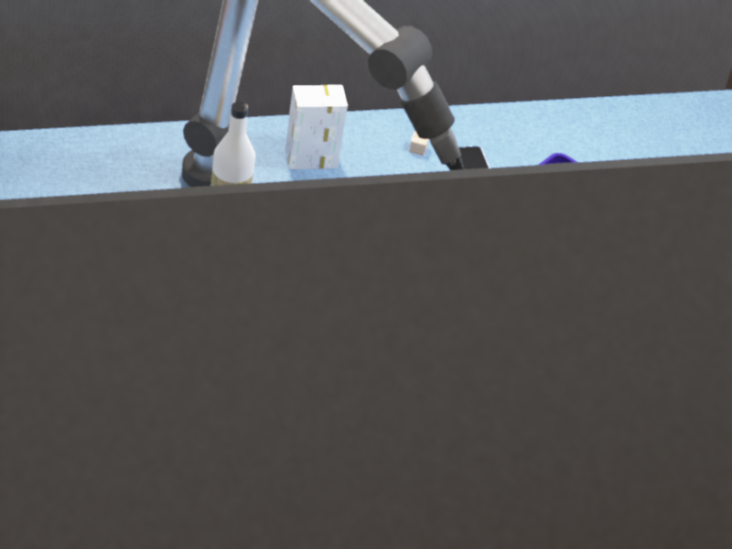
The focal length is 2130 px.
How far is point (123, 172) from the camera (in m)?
4.14
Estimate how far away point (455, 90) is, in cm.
471.8
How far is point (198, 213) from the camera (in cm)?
335.7
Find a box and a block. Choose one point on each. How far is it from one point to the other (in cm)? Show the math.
Box: at (316, 127), depth: about 413.7 cm
Block: at (418, 145), depth: about 426.7 cm
Offset in the image plane: about 20.4 cm
Depth offset = 426.7 - 413.7 = 13.0 cm
Straight-line distance = sqrt(offset in the image plane^2 + depth offset^2) = sqrt(20.4^2 + 13.0^2) = 24.2 cm
